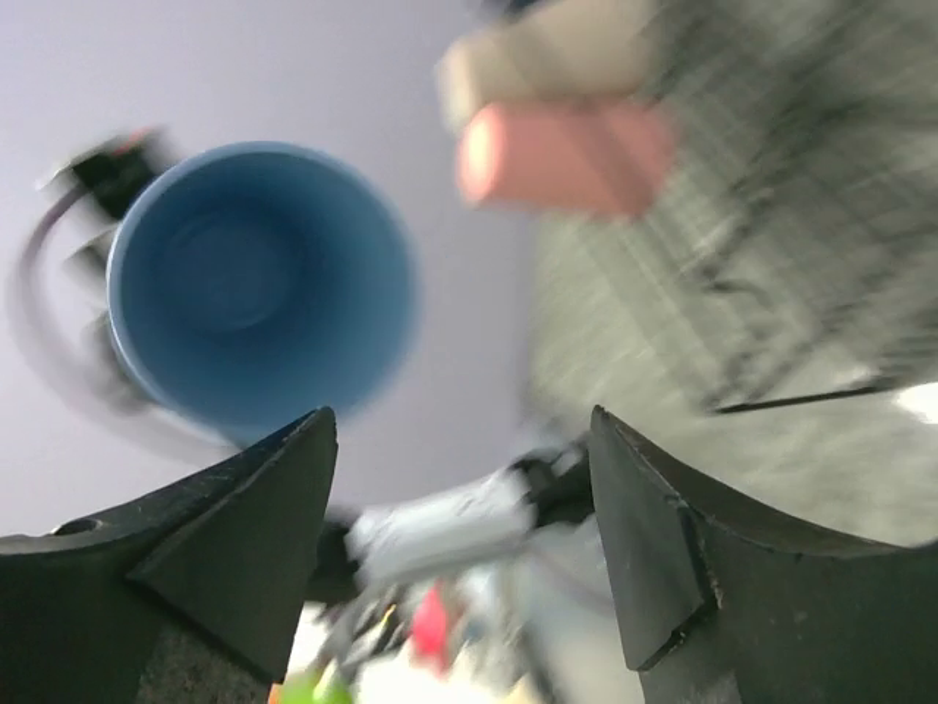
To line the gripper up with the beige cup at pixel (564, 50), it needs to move 59 millimetres to the right.
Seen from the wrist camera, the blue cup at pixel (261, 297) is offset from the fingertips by 79 millimetres to the left.
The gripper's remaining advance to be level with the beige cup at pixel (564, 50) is 315 millimetres.
